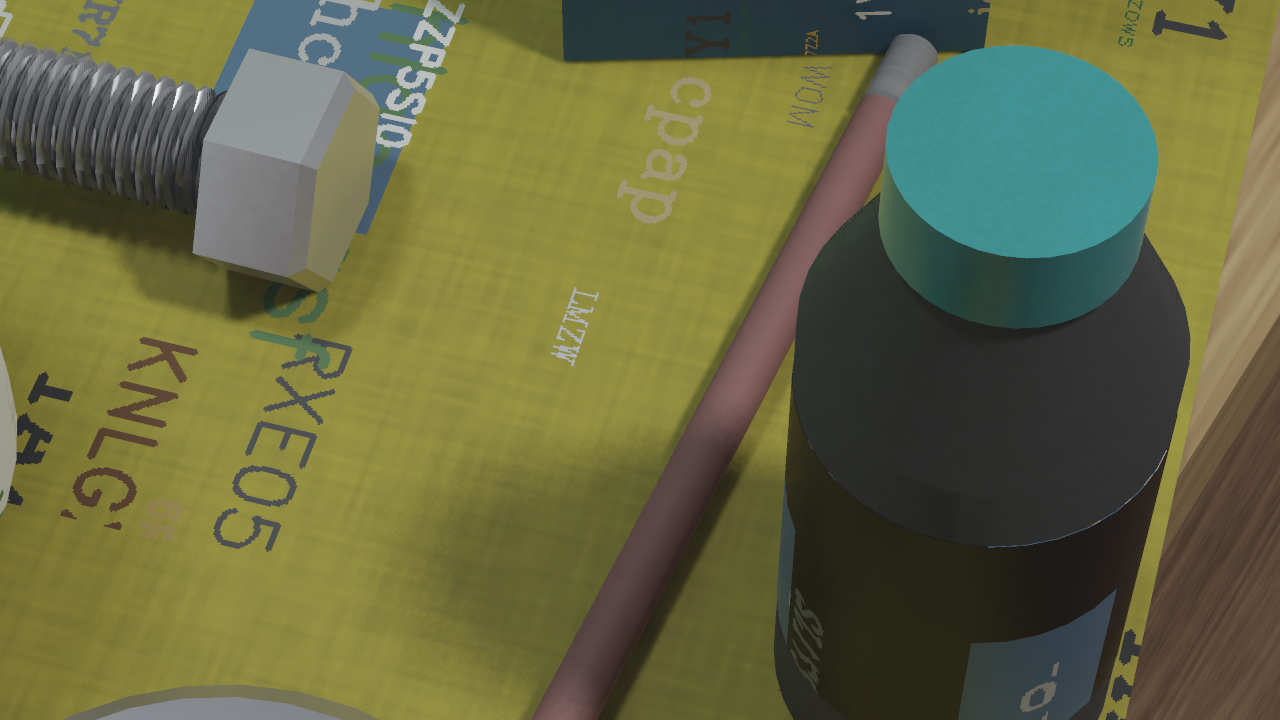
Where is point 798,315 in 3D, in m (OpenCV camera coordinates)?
(0.019, -0.005, 0.376)

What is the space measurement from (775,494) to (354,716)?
0.084 m

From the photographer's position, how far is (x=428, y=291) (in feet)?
1.558

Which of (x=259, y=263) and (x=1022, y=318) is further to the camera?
(x=259, y=263)

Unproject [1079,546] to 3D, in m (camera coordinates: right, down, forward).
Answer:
(0.052, 0.022, 0.375)

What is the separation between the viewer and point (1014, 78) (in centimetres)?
35.3

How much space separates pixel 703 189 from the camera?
1.595 ft

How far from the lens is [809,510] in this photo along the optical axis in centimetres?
38.9

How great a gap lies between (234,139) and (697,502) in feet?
0.277

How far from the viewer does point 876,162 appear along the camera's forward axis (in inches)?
18.94

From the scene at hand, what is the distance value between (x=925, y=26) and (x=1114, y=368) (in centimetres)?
14.8

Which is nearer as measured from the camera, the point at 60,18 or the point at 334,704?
the point at 334,704

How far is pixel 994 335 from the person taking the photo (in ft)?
1.153

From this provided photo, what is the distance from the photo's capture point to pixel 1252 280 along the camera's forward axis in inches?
18.76

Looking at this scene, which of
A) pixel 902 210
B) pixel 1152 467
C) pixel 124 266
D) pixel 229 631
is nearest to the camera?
pixel 902 210

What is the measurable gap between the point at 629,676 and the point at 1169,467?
0.086 m

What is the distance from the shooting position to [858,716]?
414mm
